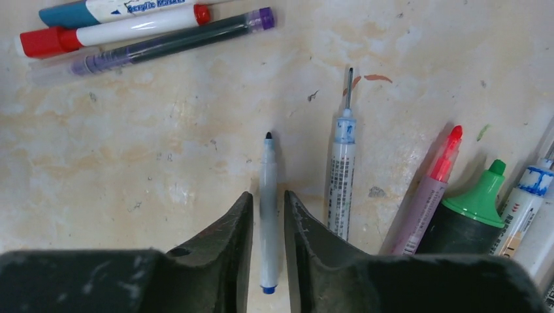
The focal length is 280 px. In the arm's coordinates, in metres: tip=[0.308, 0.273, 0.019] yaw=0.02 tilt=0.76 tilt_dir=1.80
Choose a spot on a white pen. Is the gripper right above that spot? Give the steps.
White pen: at (268, 171)
Where the gripper would land: (269, 197)
Gap right in the image ≈ -0.001 m
Gap up in the image ≈ 0.014 m
Image right, in the arm's axes = (cos(yaw), sin(yaw)) = (cos(0.02), sin(0.02)) = (1.000, 0.020)
Image up, in the arm's axes = (-sin(yaw), cos(yaw)) = (-0.020, 1.000)
Move = gap right × image right + gap up × image up = -0.001 × (1.000, 0.020) + 0.014 × (-0.020, 1.000) = (-0.001, 0.014) m
Target = tip + move = (0.308, 0.273) + (-0.001, 0.014) = (0.307, 0.287) m
Length of the move = √((-0.001)² + 0.014²) = 0.014 m
Lined up (within 0.02 m)? 0.014 < 0.02, so yes
